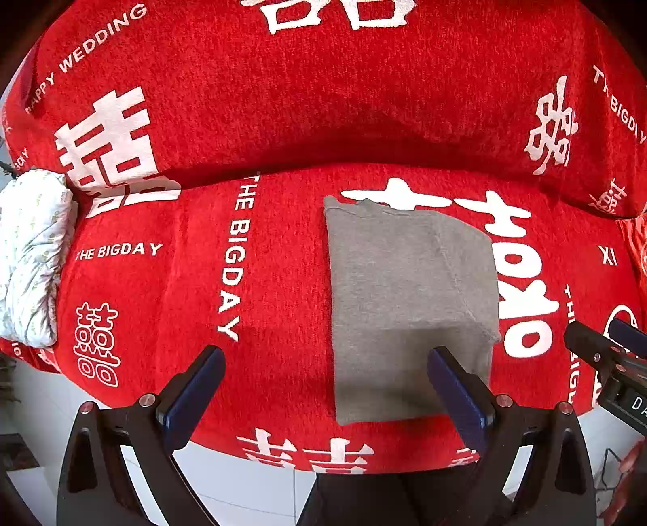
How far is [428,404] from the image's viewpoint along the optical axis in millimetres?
261

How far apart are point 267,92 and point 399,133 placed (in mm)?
210

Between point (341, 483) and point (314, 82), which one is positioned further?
point (341, 483)

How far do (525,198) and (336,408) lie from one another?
54.4 cm

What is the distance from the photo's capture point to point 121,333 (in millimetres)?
358

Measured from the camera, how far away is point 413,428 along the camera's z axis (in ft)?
0.963

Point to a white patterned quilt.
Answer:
[32, 259]

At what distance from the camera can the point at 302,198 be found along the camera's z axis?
411mm

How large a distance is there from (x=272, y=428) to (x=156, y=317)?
28.3 centimetres

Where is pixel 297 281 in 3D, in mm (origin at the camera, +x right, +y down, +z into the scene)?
(-39, 9, 358)

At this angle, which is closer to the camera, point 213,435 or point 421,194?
point 213,435

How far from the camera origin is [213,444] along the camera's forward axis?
0.323 m

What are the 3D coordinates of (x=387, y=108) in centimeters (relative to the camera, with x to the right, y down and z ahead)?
(9.0, -24.1, 29.5)

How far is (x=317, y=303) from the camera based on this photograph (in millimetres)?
345

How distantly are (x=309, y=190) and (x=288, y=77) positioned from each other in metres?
0.199

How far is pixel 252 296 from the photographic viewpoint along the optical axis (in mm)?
354

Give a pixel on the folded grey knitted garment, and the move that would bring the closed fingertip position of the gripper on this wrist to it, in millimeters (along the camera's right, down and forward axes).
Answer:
(409,300), offset (100, -6, 157)

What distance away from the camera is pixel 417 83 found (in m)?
0.257

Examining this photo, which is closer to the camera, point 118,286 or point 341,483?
point 341,483
